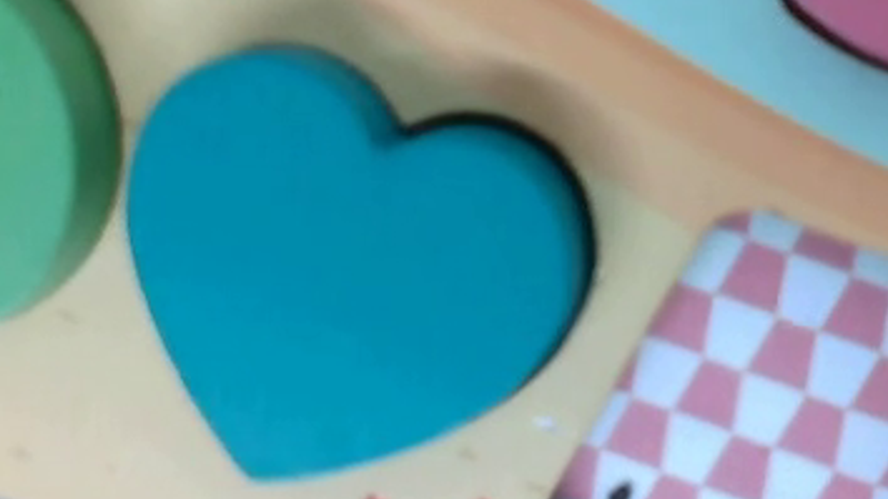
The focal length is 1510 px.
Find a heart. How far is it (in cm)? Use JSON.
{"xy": [362, 279], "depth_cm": 11.6}
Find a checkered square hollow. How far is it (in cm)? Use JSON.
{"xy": [786, 430], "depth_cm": 12.2}
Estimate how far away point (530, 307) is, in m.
0.116
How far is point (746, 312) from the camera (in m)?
0.120
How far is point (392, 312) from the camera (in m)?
0.117
